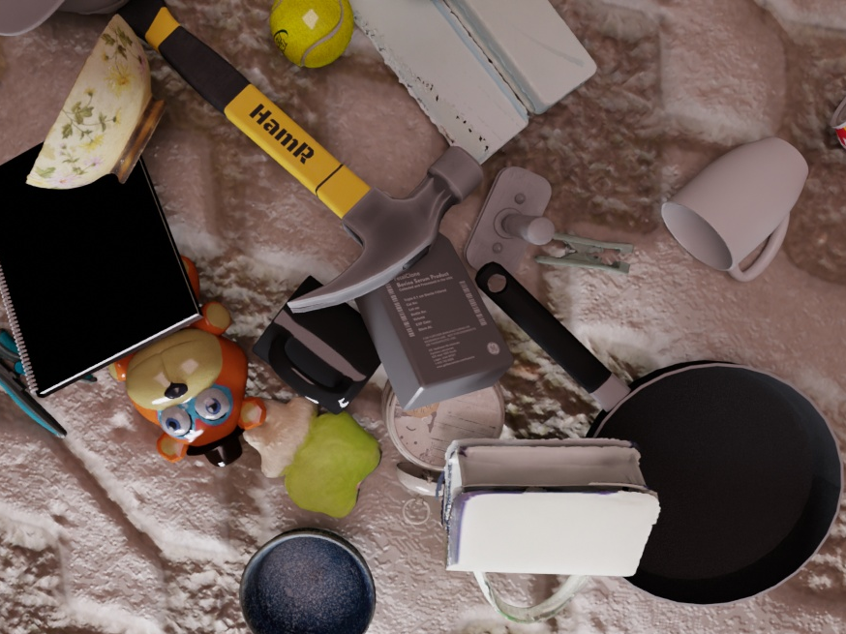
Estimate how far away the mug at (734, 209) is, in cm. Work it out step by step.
Endpoints: (689, 253), (803, 156)
Physical size ≈ 11.6 cm
Apparent size = √((803 − 689)² + (253 − 156)²) = 150 px
Focal length ≈ 890 px
Depth = focal length × physical size / apparent size = 890 × 11.6 / 150 = 68.8 cm
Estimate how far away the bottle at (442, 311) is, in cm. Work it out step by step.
Endpoints: (426, 250), (494, 385)
Physical size ≈ 11.8 cm
Apparent size = √((494 − 426)² + (385 − 250)²) = 151 px
Depth = focal length × physical size / apparent size = 890 × 11.8 / 151 = 69.5 cm
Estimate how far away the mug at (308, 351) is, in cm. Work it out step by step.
Endpoints: (276, 313), (366, 384)
Physical size ≈ 9.1 cm
Apparent size = √((366 − 276)² + (384 − 313)²) = 115 px
Depth = focal length × physical size / apparent size = 890 × 9.1 / 115 = 70.4 cm
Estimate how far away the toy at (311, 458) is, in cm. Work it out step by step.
Endpoints: (243, 433), (357, 499)
Physical size ≈ 11.2 cm
Apparent size = √((357 − 243)² + (499 − 433)²) = 132 px
Depth = focal length × physical size / apparent size = 890 × 11.2 / 132 = 75.5 cm
